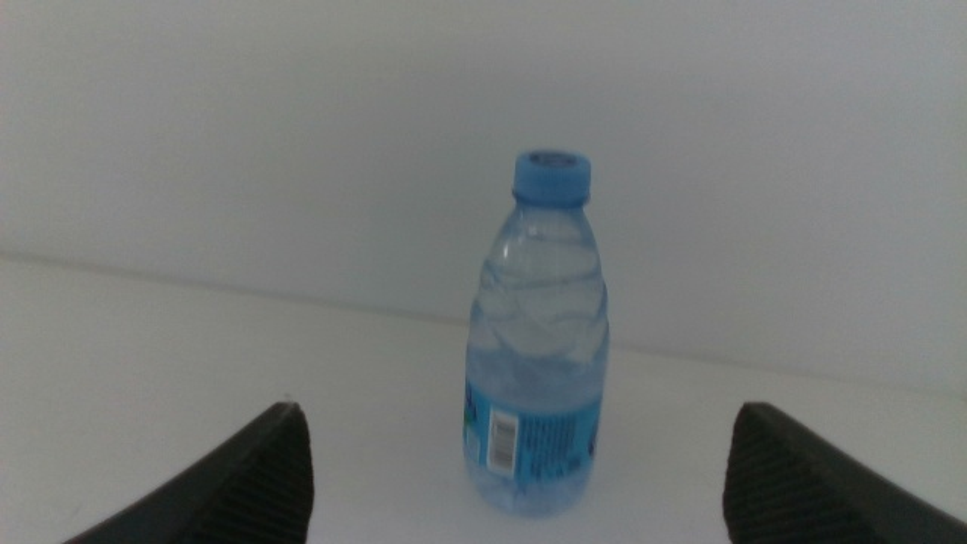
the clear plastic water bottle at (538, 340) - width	6.0 cm
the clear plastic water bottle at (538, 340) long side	16.5 cm
